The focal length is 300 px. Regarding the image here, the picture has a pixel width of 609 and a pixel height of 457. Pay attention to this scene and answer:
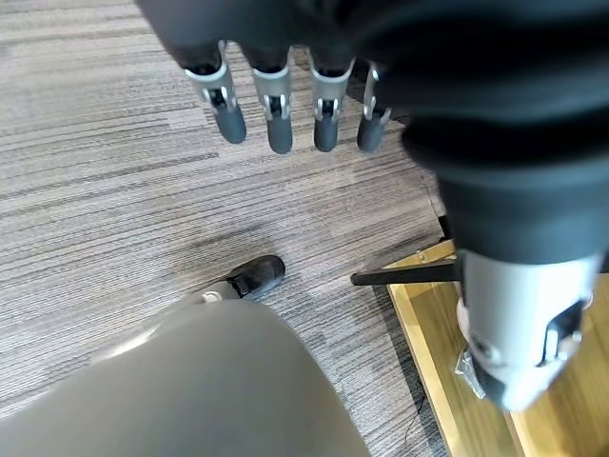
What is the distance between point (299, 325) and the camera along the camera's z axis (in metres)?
0.585

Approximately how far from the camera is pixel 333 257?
0.628 m

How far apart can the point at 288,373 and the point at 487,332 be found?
0.436 ft

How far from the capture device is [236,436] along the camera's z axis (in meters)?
0.138

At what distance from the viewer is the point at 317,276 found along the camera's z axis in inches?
24.05

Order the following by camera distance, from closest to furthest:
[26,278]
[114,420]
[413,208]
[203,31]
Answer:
[203,31]
[114,420]
[26,278]
[413,208]

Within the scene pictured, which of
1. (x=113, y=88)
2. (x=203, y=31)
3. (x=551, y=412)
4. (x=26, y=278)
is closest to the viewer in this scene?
(x=203, y=31)

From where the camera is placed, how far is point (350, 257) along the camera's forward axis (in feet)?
2.098

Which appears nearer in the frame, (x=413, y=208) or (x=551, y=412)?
(x=551, y=412)

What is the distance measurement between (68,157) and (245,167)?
0.295 metres

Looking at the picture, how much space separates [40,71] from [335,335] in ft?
2.341

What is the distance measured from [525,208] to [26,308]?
2.140 feet

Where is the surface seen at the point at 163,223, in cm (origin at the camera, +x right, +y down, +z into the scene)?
(-26.7, -4.1, 53.8)

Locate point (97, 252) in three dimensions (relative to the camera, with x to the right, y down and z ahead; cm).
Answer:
(-36.2, 1.2, 50.6)

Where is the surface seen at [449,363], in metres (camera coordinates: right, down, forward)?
(0.261, 0.222, 0.565)

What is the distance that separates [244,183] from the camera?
0.590 metres

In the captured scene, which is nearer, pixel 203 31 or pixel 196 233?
pixel 203 31

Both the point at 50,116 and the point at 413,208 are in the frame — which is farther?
the point at 413,208

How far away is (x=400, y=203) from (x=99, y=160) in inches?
23.88

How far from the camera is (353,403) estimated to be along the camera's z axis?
0.596 meters

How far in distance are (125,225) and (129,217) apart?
0.050 feet

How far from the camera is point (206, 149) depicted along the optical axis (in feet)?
1.889

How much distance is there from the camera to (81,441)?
0.429 feet
